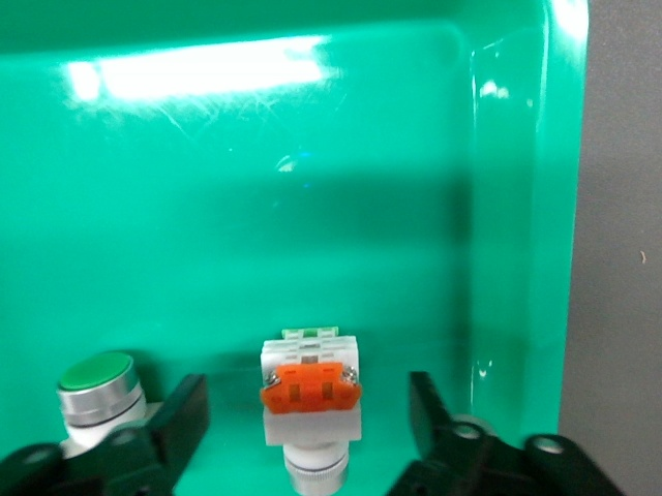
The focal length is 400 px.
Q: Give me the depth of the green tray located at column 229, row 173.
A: 150 millimeters
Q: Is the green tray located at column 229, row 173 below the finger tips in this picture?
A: no
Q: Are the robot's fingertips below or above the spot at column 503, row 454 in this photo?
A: above
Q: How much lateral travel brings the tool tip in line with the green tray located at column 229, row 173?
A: 29 millimeters left
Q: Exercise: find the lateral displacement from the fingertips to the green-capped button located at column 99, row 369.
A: 83 millimeters left
